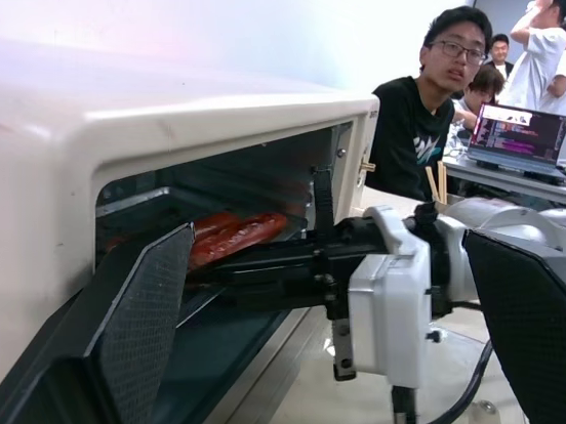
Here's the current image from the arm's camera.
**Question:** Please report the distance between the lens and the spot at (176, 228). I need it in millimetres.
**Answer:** 104 millimetres

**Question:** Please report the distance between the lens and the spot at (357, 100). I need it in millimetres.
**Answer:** 291 millimetres

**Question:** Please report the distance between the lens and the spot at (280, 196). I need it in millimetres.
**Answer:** 399 millimetres

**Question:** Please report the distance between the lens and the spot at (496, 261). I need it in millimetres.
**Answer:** 86 millimetres

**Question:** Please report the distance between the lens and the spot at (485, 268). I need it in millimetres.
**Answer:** 91 millimetres

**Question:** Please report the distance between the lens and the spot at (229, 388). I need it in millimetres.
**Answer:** 244 millimetres

